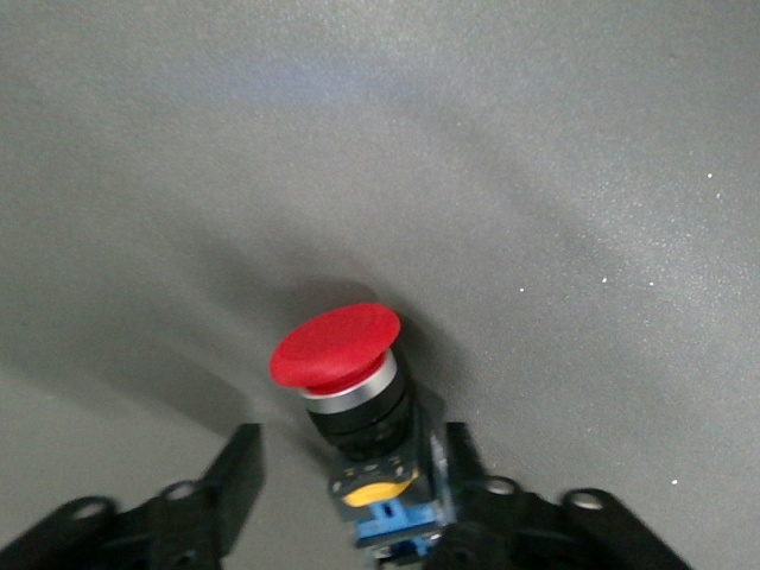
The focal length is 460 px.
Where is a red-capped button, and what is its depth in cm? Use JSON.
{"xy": [339, 347], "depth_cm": 11.9}
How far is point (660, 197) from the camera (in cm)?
13.1
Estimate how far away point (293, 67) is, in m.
0.124
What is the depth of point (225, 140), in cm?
13.2
